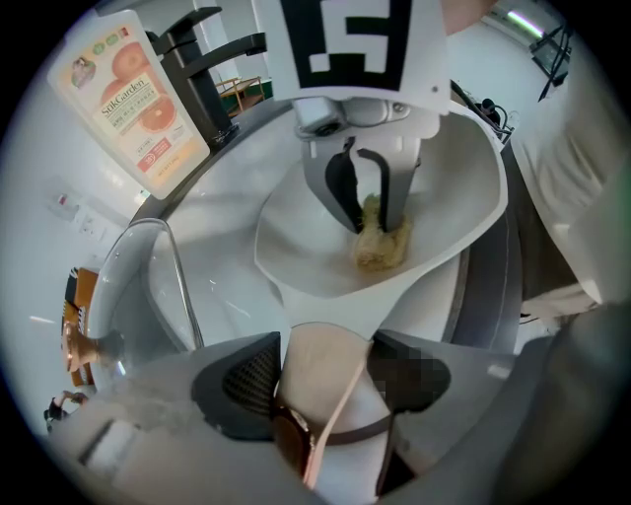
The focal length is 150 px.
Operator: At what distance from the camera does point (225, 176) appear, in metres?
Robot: That's 0.173 m.
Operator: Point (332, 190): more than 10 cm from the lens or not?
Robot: yes
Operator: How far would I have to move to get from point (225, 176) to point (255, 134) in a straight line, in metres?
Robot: My estimate is 0.084 m.
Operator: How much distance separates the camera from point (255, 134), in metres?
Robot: It's 0.182 m away.
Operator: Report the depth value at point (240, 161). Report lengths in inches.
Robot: Approximately 7.1 in.
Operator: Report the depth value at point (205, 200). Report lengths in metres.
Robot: Close to 0.163 m.
